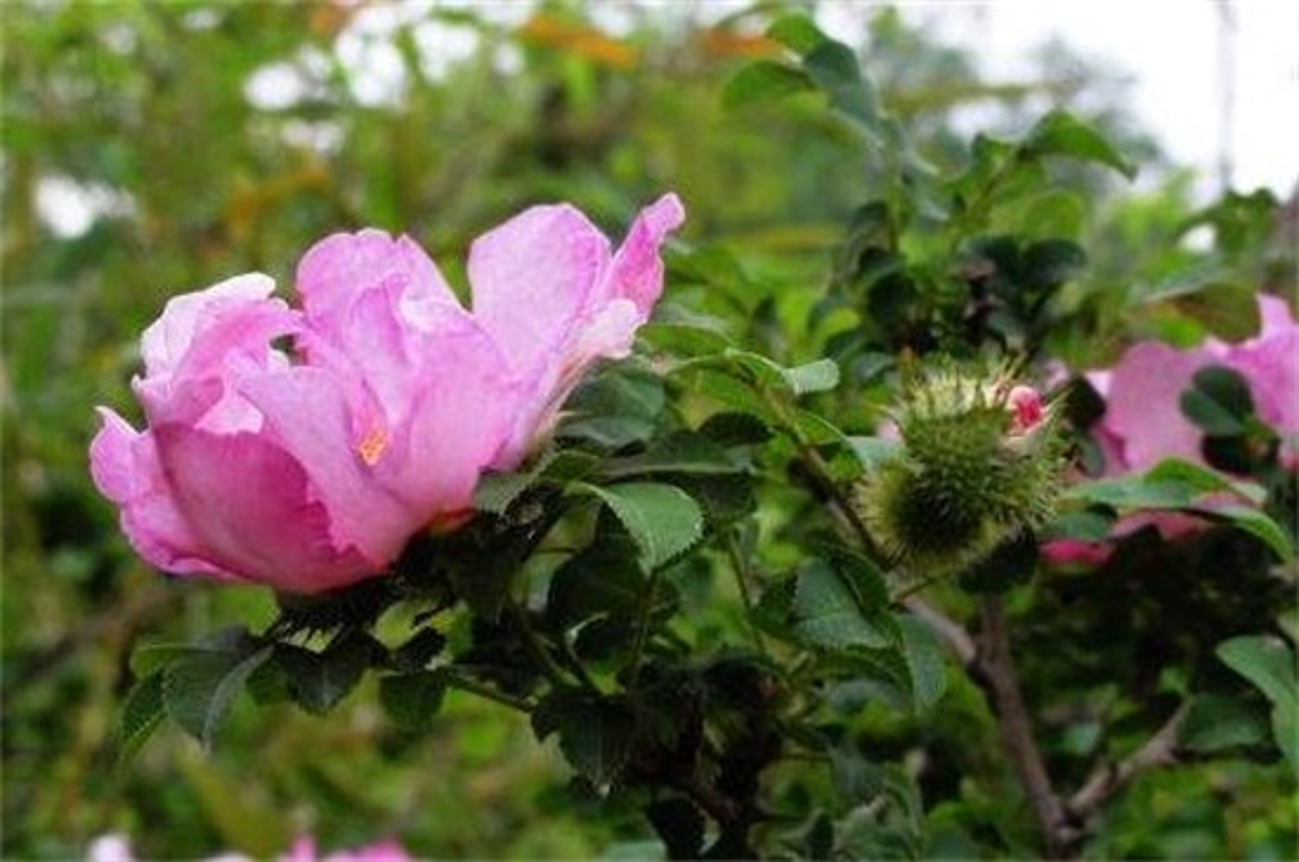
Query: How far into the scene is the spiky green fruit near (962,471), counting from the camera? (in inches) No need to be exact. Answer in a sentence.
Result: The spiky green fruit near (962,471) sits 16 inches from the camera.
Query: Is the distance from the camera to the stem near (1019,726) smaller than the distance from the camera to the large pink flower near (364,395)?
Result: Nope.
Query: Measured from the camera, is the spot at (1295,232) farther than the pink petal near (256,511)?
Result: Yep.
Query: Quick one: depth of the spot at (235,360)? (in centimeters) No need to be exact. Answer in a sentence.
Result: The z-distance from the camera to the spot at (235,360) is 38 centimeters.
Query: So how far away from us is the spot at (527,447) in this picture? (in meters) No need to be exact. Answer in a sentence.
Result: The spot at (527,447) sits 0.39 meters from the camera.
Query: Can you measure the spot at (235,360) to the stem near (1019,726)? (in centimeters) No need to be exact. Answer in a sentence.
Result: Between the spot at (235,360) and the stem near (1019,726), the distance is 15 centimeters.
